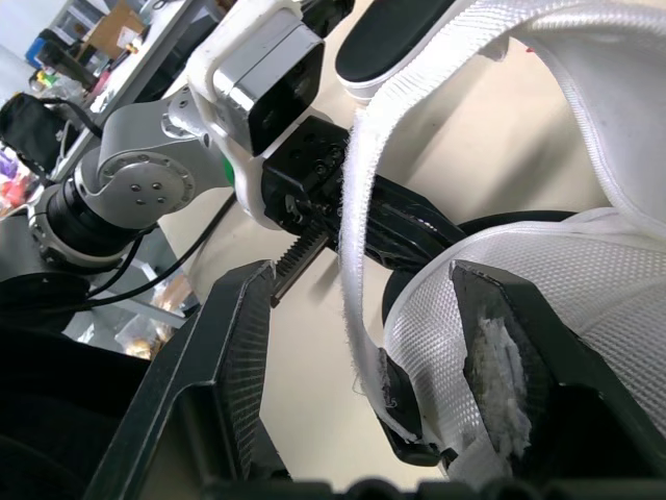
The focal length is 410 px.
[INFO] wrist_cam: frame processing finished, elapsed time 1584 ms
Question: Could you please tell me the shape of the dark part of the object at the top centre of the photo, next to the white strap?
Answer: Elongated with a rounded end

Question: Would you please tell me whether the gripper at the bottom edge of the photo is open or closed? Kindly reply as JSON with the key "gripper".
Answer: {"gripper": "open"}

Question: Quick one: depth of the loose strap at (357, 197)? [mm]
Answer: 78 mm.

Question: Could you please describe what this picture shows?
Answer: A gripper's dark jaws are beside a white mesh item with a strap on a pale table, while another robot arm with a black gripper and a mounted camera reaches in from the left.

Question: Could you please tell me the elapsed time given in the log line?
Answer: The elapsed time given is 1584 ms.

